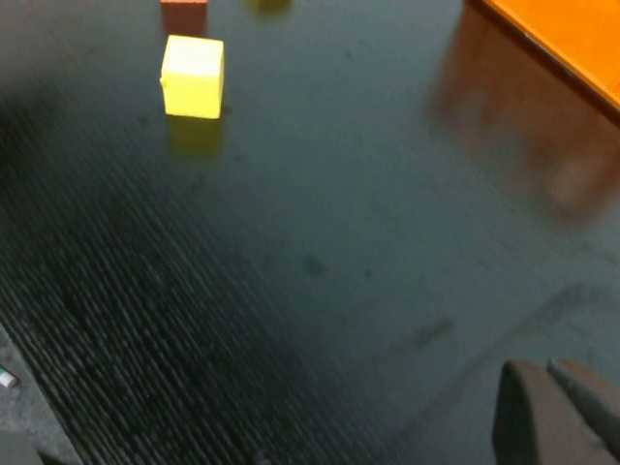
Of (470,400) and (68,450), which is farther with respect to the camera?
(470,400)

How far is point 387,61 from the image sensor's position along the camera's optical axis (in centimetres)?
45.1

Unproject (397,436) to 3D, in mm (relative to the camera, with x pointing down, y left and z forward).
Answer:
(92, -43, 285)

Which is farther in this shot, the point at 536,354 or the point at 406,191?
the point at 406,191

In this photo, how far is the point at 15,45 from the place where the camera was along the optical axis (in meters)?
0.395

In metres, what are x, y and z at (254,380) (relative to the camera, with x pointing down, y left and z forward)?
(0.066, 0.026, 0.289)

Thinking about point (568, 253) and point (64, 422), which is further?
point (568, 253)

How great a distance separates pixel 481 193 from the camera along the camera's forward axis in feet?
1.272

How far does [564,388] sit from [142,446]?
21.0 cm

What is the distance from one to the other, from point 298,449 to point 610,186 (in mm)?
288

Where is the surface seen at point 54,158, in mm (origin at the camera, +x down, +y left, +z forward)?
(-51, 148, 347)

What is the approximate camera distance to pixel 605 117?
454 mm

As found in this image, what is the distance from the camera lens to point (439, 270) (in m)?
0.345

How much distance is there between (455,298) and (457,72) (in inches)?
8.14

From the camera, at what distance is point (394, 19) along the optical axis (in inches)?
19.03

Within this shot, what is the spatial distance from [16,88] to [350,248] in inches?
9.18

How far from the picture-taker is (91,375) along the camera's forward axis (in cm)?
27.8

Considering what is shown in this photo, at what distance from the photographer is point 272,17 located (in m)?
0.459

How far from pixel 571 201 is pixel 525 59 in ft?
0.489

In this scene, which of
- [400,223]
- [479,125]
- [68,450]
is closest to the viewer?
[68,450]

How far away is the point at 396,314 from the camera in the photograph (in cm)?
32.4

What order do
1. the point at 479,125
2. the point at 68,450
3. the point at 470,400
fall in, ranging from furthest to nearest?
the point at 479,125 → the point at 470,400 → the point at 68,450

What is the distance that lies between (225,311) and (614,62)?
1.207ft
